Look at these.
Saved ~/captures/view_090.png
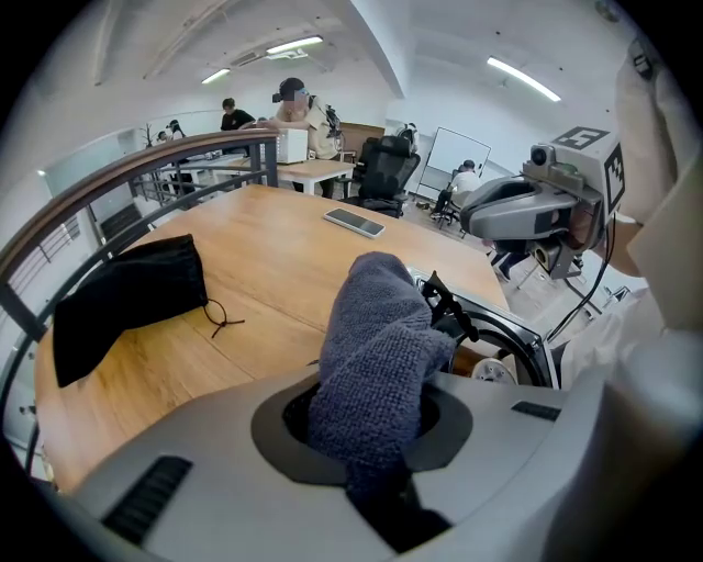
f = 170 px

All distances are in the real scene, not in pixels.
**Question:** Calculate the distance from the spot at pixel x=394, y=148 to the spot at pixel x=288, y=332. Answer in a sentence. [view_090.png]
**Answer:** The distance separating the spot at pixel x=394, y=148 and the spot at pixel x=288, y=332 is roughly 167.0 centimetres.

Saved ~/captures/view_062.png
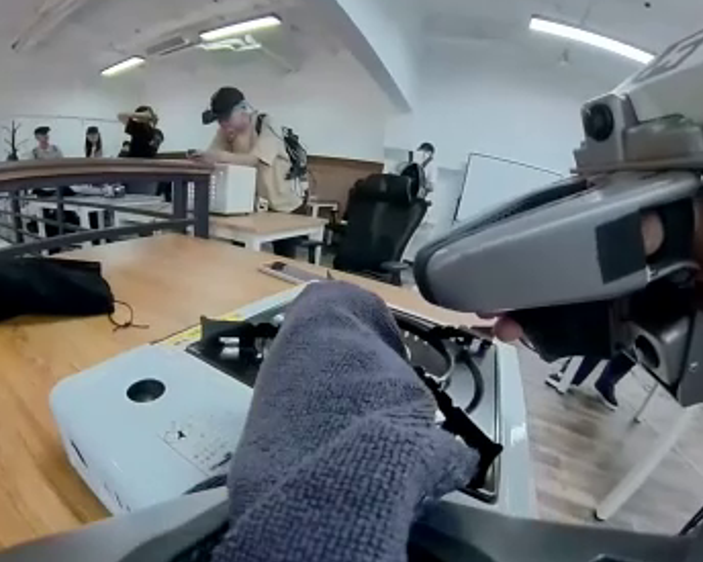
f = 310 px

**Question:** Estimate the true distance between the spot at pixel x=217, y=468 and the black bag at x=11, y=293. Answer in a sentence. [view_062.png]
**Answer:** Measured point to point, the spot at pixel x=217, y=468 and the black bag at x=11, y=293 are 42.4 centimetres apart.

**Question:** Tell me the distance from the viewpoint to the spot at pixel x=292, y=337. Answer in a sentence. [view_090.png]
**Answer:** The image puts the spot at pixel x=292, y=337 at a depth of 19.9 centimetres.

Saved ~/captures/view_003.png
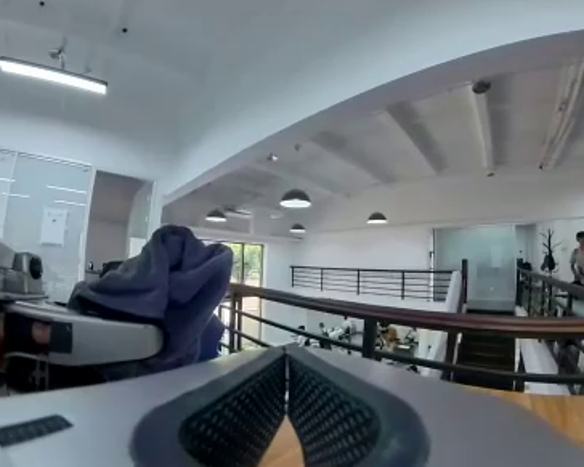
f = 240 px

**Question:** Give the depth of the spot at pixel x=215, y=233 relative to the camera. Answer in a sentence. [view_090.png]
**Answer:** The spot at pixel x=215, y=233 has a depth from the camera of 32.2 centimetres.

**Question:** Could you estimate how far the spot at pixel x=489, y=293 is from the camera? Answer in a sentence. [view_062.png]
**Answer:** Looking through the camera, the spot at pixel x=489, y=293 is about 10.9 centimetres away.

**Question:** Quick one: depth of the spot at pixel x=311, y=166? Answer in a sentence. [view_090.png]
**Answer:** Relative to the camera, the spot at pixel x=311, y=166 sits at a depth of 110.1 centimetres.

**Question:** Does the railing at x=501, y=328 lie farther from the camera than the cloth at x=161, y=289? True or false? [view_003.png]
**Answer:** True

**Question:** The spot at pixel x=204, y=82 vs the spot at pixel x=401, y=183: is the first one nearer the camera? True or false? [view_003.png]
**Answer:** True

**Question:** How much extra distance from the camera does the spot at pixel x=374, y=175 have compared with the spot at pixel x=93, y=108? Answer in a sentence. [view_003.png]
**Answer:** Relative to the spot at pixel x=93, y=108, the spot at pixel x=374, y=175 is further back by 306.8 centimetres.

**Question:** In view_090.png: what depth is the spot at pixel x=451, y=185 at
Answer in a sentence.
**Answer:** The estimated depth of the spot at pixel x=451, y=185 from the camera is 209.8 centimetres.

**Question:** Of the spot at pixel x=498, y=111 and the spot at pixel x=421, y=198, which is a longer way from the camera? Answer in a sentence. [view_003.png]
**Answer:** Of the pair the spot at pixel x=498, y=111 and the spot at pixel x=421, y=198, the one farther out is the spot at pixel x=421, y=198.

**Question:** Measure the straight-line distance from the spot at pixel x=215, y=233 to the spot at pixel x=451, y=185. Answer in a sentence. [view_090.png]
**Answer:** Measured point to point, the spot at pixel x=215, y=233 and the spot at pixel x=451, y=185 are 288.8 centimetres apart.

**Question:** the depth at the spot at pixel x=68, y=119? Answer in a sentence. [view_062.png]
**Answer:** The camera sees the spot at pixel x=68, y=119 at a depth of 382.6 centimetres.

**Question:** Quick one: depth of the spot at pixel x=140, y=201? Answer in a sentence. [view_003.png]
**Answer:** The image puts the spot at pixel x=140, y=201 at a depth of 365.4 centimetres.

